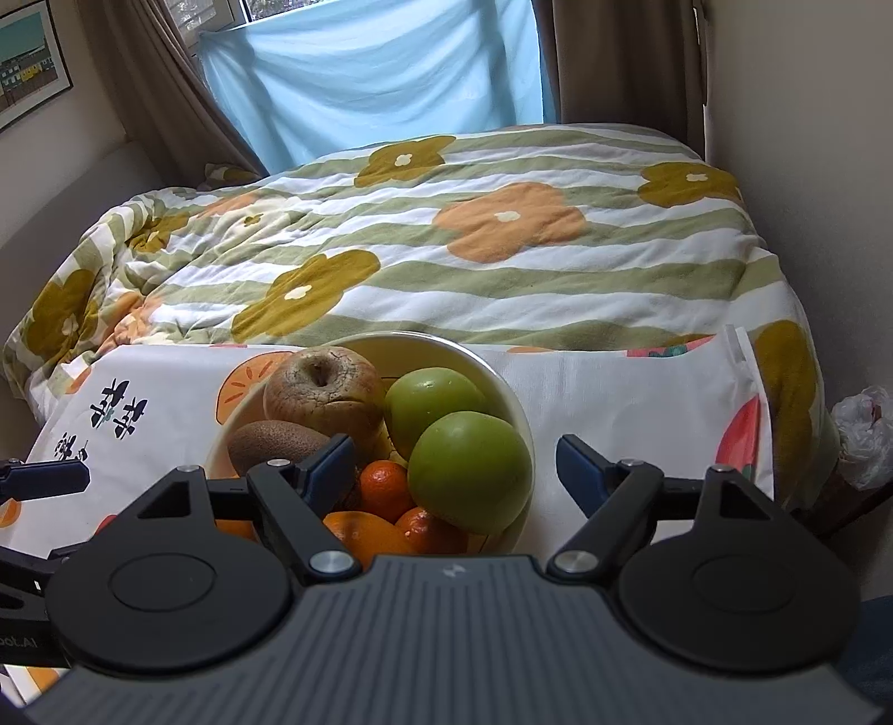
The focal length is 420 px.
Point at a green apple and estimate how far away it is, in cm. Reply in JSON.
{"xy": [469, 464], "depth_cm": 15.7}
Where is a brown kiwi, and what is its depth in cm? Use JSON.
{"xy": [258, 441], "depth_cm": 16.4}
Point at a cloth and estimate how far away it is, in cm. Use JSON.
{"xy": [311, 81], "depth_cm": 128.9}
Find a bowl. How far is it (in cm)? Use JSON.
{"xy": [395, 353], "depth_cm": 27.4}
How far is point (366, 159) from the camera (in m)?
1.131
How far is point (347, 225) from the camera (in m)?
0.880
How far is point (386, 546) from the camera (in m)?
0.141
